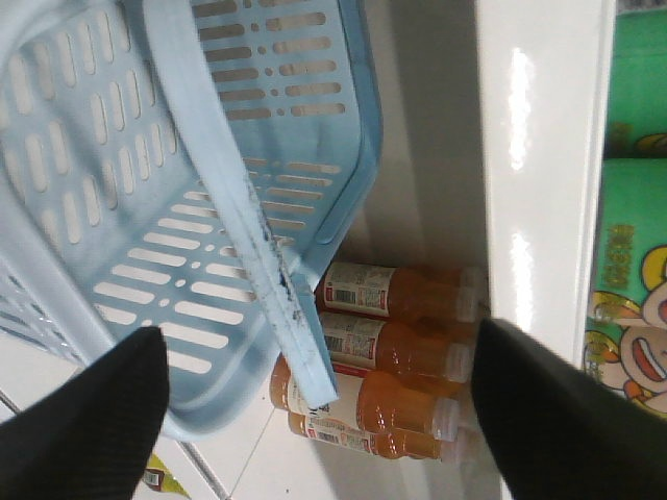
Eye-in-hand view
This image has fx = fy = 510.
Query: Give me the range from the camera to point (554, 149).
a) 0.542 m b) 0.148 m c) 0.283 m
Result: b
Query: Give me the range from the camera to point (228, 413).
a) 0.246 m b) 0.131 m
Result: a
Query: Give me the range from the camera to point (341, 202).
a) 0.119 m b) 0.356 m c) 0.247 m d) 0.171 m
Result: b
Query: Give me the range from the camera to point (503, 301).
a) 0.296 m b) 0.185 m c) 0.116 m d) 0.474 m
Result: b
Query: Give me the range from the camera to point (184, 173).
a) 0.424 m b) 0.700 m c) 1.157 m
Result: a
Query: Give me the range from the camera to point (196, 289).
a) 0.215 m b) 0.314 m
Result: b
